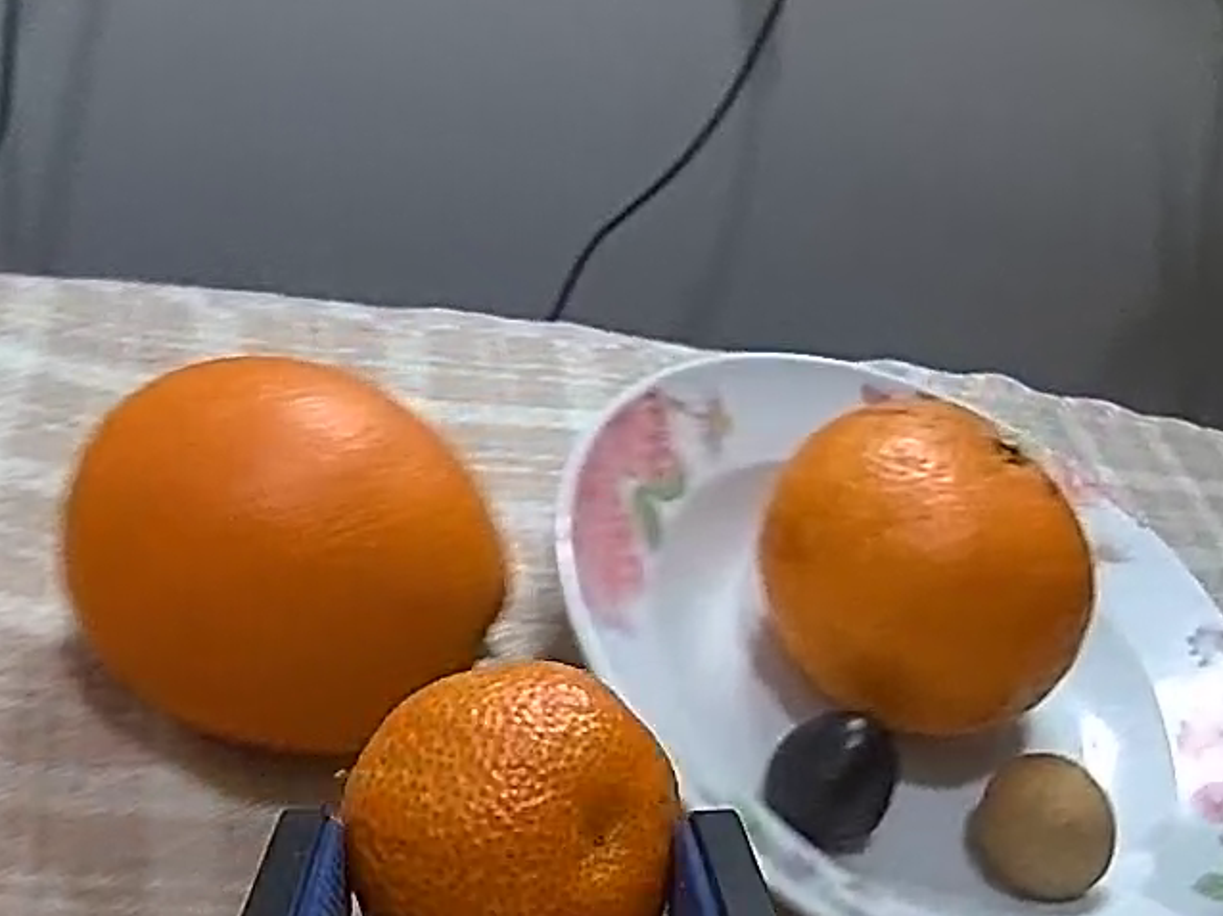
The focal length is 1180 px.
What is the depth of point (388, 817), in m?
0.113
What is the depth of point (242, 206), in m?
0.456
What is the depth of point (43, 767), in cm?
18.9
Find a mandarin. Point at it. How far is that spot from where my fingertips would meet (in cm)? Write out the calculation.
Where the fingertips would meet: pixel (510, 850), depth ~ 13.1 cm
Mandarin: pixel (512, 832), depth ~ 11.0 cm
Forward = object depth - fingertip depth = 11.0 - 13.1 = -2.1 cm
Right of the fingertips ~ 0.0 cm
Down from the fingertips ~ -0.7 cm
Total distance = sqrt(forward**2 + right**2 + down**2) = sqrt((-2.1)**2 + 0.0**2 + (-0.7)**2) = 2.2 cm
